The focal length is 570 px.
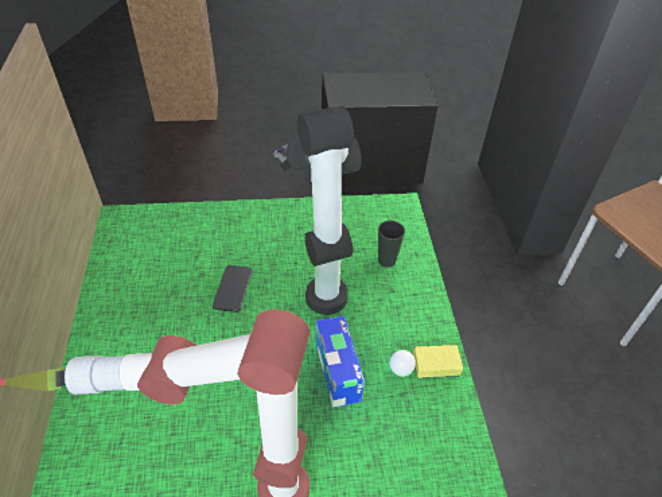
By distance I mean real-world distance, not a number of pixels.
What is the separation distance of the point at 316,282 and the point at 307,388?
0.810ft

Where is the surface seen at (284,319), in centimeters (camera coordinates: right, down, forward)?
(-5.8, 9.0, 71.2)

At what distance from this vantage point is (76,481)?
107.6 cm

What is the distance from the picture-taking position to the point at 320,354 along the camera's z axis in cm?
124.6

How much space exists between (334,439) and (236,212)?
0.726 meters

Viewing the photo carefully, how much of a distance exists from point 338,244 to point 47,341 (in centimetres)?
63.3

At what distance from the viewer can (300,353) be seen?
27.83 inches

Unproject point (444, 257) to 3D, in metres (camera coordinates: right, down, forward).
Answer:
(0.541, 0.045, 2.680)

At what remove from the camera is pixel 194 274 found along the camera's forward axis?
1442 millimetres

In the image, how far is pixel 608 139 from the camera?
223.5 cm

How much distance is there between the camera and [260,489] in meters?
1.037

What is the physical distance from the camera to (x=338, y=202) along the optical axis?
116.2 centimetres

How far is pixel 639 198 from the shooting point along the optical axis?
2312 mm

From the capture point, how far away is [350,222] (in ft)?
5.207

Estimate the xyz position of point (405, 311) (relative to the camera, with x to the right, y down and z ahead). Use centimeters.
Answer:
(18.3, 15.5, 137.6)

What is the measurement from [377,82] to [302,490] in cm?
220.2

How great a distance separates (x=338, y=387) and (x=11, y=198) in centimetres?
71.1

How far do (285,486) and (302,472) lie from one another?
4.83 inches
